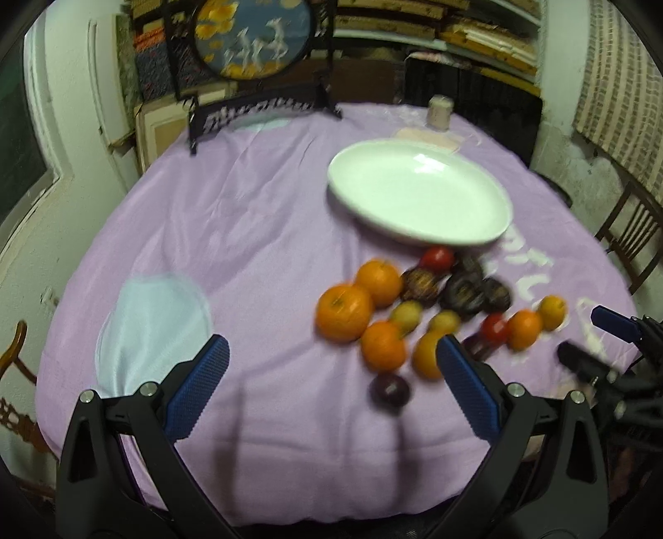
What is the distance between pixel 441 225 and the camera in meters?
0.284

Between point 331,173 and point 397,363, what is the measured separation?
234 millimetres

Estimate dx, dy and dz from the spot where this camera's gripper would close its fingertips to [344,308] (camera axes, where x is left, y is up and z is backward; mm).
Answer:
(-9, 3, -47)

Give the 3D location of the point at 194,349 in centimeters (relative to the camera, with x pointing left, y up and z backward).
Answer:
(11.1, -7.0, -17.8)

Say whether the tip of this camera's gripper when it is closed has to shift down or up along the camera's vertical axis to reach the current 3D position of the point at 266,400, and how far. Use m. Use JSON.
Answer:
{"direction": "down", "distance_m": 0.060}

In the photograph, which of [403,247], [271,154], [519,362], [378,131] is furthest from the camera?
[378,131]

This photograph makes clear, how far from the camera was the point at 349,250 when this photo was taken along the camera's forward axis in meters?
0.256

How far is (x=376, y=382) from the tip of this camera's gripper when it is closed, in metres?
0.055

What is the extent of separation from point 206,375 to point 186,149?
1.915 ft

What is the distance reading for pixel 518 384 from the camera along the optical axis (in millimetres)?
62

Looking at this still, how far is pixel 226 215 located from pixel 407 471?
12.56 inches

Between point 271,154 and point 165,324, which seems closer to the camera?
point 165,324

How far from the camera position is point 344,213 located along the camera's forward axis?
11.77 inches

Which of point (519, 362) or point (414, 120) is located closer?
point (519, 362)

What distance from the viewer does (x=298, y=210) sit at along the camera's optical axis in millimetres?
303

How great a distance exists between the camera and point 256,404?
15.2 centimetres

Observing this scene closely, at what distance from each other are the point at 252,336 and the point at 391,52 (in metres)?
1.475

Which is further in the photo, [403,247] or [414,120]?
[414,120]

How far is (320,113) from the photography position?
24.44 inches

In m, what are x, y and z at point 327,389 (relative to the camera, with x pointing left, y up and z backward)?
(0.003, -0.088, -0.163)

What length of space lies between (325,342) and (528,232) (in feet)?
1.066

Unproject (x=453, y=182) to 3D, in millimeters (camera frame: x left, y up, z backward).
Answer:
(-192, 128, -356)

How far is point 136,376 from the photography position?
15.1cm

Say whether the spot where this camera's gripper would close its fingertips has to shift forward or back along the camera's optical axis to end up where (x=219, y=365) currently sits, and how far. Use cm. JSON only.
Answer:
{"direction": "back", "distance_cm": 3.4}

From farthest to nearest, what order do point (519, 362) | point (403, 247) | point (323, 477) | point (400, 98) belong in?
point (400, 98), point (403, 247), point (519, 362), point (323, 477)

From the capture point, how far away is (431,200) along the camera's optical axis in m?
0.322

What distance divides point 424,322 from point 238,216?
24.0cm
